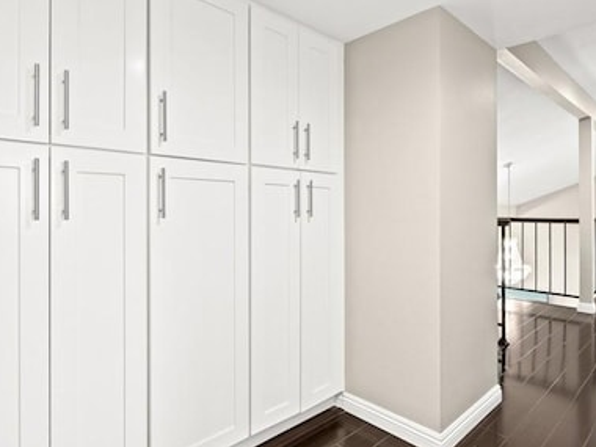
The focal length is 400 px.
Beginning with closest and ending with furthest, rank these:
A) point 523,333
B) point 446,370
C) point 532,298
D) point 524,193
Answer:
1. point 446,370
2. point 523,333
3. point 532,298
4. point 524,193

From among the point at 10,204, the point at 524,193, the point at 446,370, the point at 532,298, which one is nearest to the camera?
the point at 10,204

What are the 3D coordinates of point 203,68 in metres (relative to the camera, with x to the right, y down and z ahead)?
(-0.42, -0.69, 1.79)

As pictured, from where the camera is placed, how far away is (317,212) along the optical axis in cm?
234

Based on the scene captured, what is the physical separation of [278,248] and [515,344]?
2.57 m

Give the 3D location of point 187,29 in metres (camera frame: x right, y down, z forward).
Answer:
(-0.47, -0.84, 1.74)

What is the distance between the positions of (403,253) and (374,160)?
561 mm

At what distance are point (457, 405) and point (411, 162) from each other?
132 centimetres

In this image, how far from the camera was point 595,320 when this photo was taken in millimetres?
4104

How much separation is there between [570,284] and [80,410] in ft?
28.1

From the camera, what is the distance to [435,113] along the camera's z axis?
201 centimetres

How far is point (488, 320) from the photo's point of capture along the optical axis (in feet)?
8.05

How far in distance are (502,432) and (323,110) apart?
2.05 m

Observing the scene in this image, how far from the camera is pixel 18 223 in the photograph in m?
1.36

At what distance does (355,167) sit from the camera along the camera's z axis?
2428mm

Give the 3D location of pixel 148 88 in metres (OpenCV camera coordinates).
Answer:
(-0.60, -0.55, 1.63)

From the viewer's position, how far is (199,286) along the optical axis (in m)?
1.82

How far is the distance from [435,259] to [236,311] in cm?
102

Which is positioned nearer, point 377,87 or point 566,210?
point 377,87

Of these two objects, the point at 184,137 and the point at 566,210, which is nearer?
the point at 184,137

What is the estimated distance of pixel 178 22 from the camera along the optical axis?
1707mm

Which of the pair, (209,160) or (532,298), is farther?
(532,298)

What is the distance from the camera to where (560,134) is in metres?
5.34
